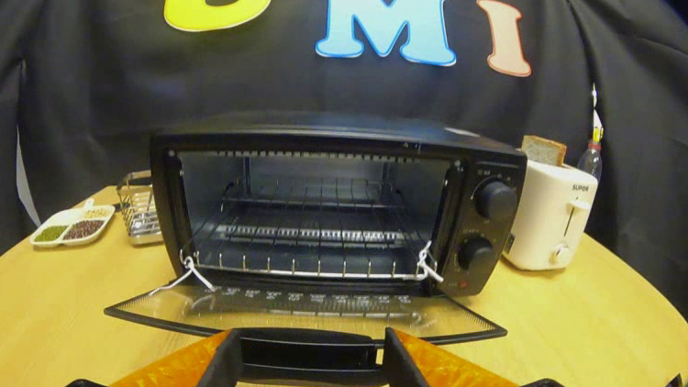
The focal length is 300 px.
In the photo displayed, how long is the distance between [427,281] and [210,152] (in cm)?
23.0

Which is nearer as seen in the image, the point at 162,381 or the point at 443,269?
the point at 162,381

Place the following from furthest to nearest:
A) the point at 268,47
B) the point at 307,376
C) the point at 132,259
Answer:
1. the point at 268,47
2. the point at 132,259
3. the point at 307,376

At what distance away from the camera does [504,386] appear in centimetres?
6.9

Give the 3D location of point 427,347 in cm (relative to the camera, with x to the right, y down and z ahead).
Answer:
(3.9, 7.8, 11.1)

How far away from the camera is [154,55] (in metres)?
0.512

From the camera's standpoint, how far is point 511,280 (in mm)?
316

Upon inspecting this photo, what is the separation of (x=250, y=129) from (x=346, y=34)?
540mm

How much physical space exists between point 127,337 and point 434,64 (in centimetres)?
80.6

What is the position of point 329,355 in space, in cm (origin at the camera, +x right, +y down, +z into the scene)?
(-0.6, 9.4, 12.9)

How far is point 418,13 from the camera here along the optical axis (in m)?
0.589

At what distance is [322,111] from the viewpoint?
641 millimetres

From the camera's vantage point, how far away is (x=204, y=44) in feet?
1.748

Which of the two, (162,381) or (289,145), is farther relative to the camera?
(289,145)

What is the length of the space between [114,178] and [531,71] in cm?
122.3

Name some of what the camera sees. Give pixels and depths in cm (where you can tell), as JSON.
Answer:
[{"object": "toaster oven", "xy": [333, 209]}, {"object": "white toaster", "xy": [548, 216], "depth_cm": 31.9}, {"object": "counter", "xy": [25, 317]}]

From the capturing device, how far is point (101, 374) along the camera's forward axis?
121 millimetres

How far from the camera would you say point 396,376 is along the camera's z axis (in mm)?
102
